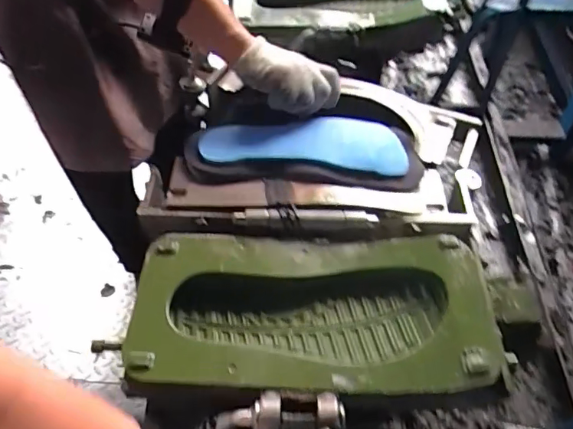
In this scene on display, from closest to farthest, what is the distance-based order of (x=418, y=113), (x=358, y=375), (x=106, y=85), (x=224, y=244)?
(x=358, y=375)
(x=224, y=244)
(x=418, y=113)
(x=106, y=85)

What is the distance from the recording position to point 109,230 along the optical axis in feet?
4.45

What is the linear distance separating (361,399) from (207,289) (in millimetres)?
192

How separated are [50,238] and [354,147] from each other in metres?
1.31

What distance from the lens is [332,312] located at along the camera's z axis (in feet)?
1.81

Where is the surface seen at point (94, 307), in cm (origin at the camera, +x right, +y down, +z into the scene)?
(-55.2, 26.8, 147.6)

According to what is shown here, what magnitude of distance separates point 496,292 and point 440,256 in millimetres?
65

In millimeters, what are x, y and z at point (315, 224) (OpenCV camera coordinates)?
(33, 11, 588)

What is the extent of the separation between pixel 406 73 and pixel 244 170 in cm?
58.7

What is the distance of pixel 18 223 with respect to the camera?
5.429ft

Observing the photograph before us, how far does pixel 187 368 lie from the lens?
0.47 meters

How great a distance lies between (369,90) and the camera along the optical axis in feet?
2.38

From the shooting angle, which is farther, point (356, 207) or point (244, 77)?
point (244, 77)

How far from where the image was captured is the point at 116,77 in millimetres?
1044

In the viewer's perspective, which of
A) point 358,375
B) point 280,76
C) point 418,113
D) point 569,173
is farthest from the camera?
point 569,173

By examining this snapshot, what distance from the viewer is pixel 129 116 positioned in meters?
1.09

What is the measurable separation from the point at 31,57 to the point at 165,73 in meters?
0.29

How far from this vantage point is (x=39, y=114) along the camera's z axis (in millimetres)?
1012

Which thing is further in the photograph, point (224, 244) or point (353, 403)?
point (224, 244)

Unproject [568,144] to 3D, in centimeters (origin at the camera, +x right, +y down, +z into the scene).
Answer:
(97.7, -24.3, 178.0)

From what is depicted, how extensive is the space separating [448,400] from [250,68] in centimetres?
46.3

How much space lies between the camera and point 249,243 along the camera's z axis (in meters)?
0.57

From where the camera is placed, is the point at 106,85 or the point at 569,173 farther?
the point at 569,173
